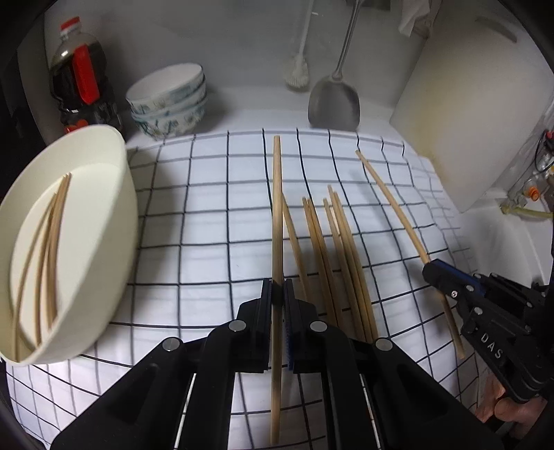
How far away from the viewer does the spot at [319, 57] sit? It's about 277 millimeters away.
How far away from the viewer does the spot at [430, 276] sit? It's about 144 millimeters away.
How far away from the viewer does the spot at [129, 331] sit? It's about 141 millimeters away.
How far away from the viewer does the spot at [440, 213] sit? It's about 269 millimeters away.
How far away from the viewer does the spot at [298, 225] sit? It's about 223 millimeters away.
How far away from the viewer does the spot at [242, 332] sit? It's about 76 millimeters away.
